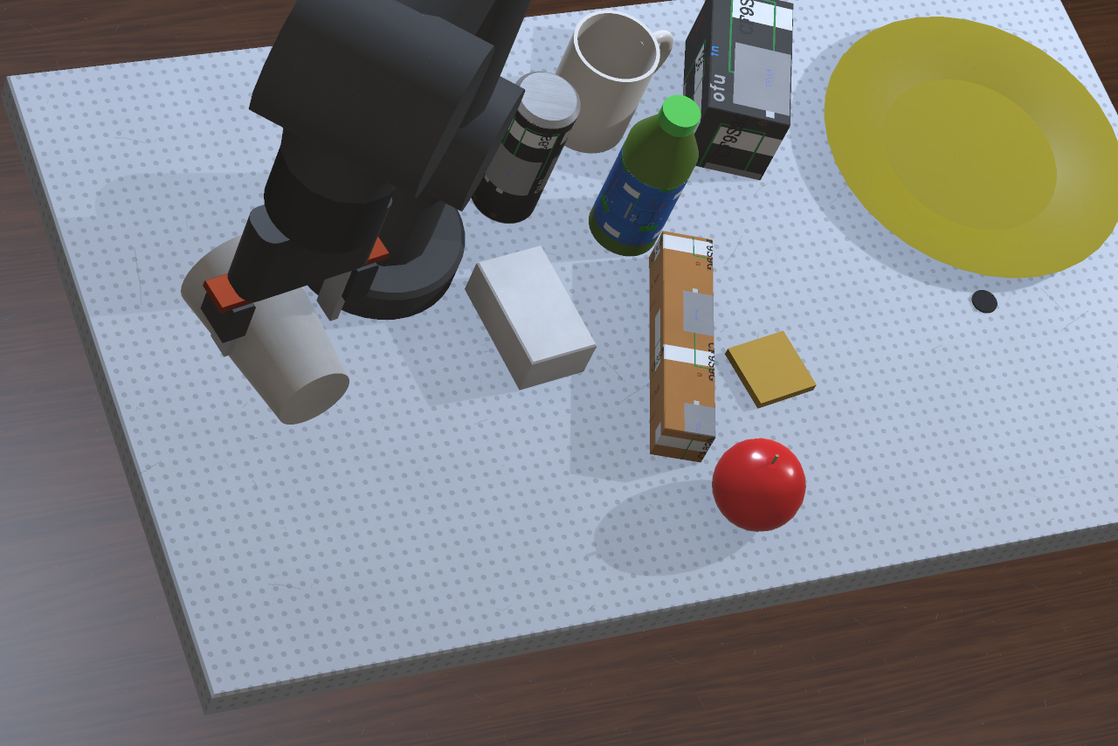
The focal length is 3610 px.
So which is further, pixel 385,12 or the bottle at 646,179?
the bottle at 646,179
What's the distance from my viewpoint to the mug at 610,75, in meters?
2.88 m
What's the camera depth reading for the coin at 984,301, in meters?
2.89 m
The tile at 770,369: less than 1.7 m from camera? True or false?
false
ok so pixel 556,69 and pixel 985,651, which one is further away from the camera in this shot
pixel 985,651
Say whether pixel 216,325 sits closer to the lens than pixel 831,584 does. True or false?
true
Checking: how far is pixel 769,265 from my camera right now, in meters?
2.86 m
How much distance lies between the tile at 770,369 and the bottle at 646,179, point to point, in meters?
0.18 m
